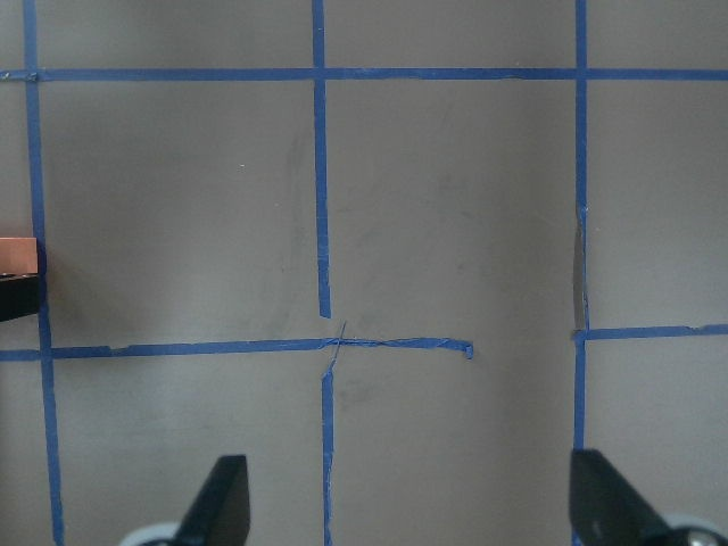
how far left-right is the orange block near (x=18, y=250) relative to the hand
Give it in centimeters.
31.1 cm left.
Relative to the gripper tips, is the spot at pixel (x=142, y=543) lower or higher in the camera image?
Lower.
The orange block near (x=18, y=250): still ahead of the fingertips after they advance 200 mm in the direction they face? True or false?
True.
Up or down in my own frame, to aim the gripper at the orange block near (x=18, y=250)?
Up.
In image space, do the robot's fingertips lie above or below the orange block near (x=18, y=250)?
Below.
